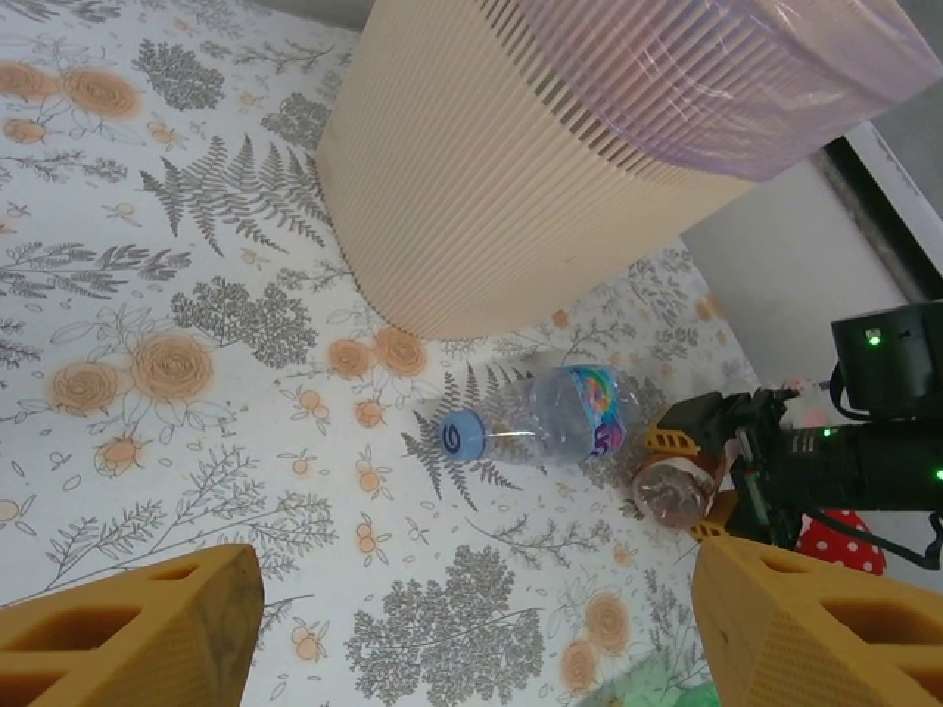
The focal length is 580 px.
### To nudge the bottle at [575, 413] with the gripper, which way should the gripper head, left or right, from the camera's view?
right

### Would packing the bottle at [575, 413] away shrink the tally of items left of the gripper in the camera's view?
no

